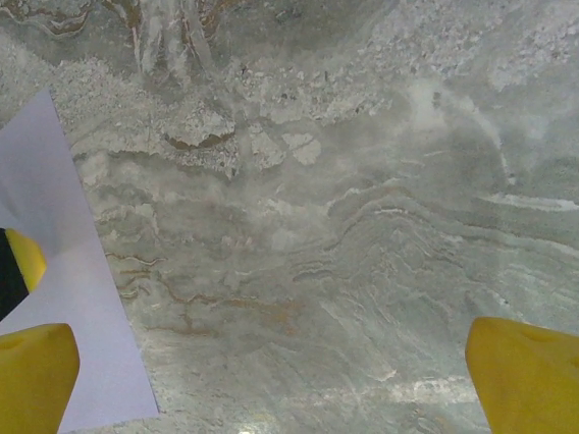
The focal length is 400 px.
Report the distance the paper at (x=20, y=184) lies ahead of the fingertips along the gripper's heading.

16.2 cm

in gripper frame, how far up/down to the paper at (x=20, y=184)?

Down 3.3 cm

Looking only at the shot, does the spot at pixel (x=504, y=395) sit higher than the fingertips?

No

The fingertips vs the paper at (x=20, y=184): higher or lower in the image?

Lower

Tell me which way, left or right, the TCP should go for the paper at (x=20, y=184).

Left

